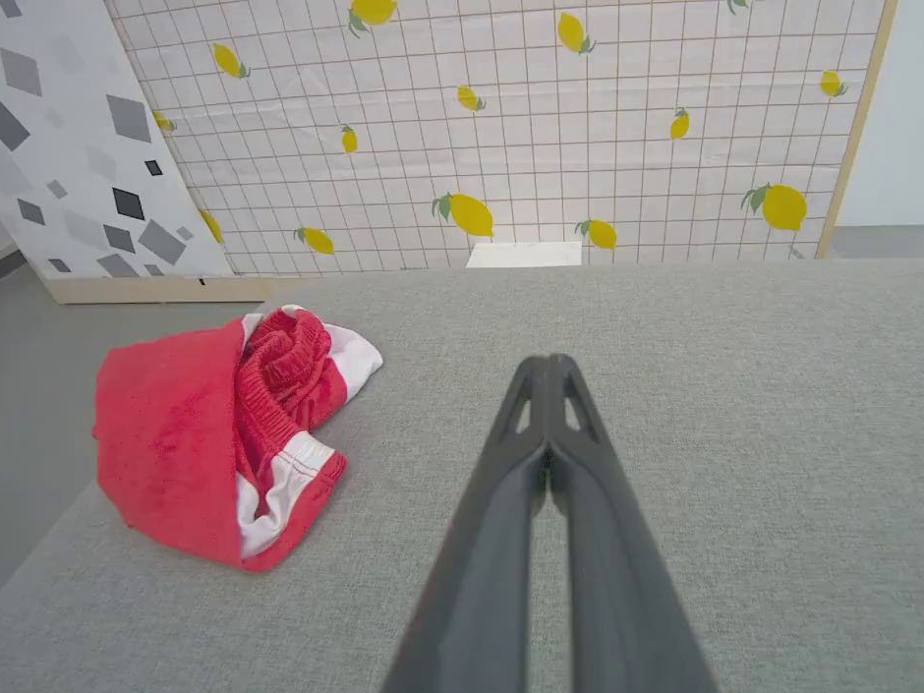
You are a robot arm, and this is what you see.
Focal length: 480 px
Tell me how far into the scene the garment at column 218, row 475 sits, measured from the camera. 8.9 inches
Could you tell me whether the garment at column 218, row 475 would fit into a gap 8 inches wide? Yes
